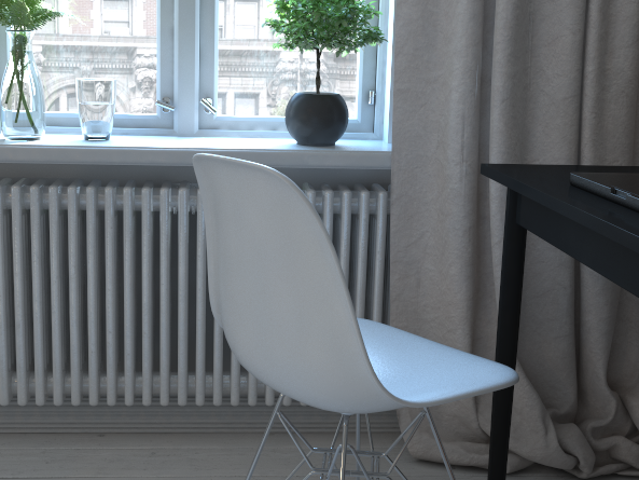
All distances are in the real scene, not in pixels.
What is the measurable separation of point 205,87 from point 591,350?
1143mm

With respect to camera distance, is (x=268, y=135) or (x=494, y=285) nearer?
(x=494, y=285)

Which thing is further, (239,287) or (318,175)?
(318,175)

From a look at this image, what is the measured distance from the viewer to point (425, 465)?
233cm

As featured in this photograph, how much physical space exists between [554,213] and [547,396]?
728 millimetres

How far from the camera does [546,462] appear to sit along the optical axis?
2.26 meters

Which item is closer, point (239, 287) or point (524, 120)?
point (239, 287)

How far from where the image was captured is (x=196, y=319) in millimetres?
2313

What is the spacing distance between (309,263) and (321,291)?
5 centimetres

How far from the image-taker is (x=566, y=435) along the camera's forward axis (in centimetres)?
226

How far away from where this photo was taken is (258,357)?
5.10 feet

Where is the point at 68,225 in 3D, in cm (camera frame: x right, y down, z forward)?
(-59, -3, 223)

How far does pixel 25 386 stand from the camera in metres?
2.30

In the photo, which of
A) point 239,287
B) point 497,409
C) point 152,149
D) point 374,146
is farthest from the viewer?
point 374,146

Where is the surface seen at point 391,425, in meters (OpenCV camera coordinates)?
(0.19, 0.49, 2.52)

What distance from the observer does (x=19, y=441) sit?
2.36m

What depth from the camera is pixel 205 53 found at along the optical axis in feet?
7.94

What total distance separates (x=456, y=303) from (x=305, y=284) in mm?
879

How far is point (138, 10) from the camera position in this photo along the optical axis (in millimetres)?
2406

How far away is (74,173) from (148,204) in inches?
9.7

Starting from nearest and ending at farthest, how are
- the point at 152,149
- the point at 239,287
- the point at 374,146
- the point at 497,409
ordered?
the point at 239,287
the point at 497,409
the point at 152,149
the point at 374,146

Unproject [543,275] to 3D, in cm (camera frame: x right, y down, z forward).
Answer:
(52, 8, 223)

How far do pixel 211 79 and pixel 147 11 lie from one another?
0.77 ft
